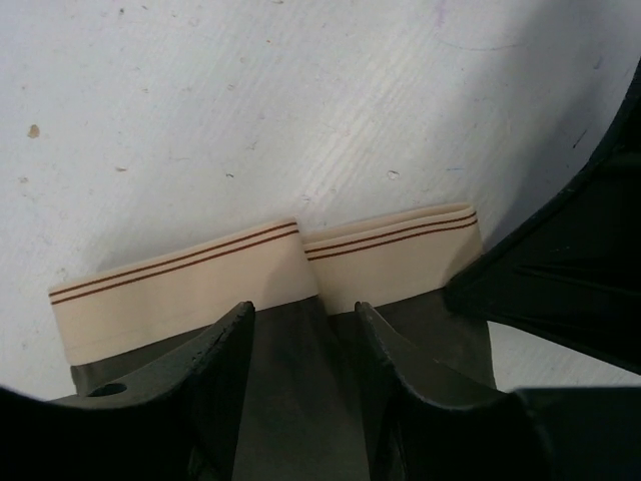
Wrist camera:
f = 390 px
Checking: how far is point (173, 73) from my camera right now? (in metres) about 0.180 m
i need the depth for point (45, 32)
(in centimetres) about 18.3 cm
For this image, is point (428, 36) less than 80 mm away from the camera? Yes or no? no
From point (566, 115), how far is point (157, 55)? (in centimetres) about 18.7 cm
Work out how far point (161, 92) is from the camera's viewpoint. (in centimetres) about 18.1 cm
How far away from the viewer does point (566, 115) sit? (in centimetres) about 17.0 cm
